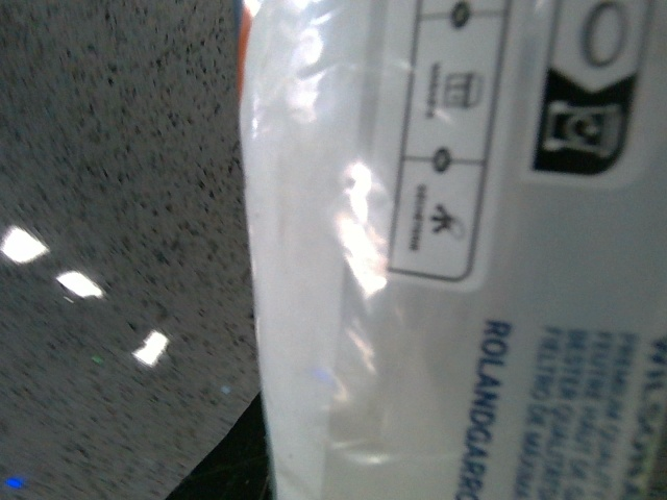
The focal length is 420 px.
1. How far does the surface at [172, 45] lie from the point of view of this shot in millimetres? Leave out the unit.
158
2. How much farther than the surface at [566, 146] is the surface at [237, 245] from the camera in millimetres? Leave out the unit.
105
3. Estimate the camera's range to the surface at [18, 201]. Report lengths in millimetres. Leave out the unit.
171
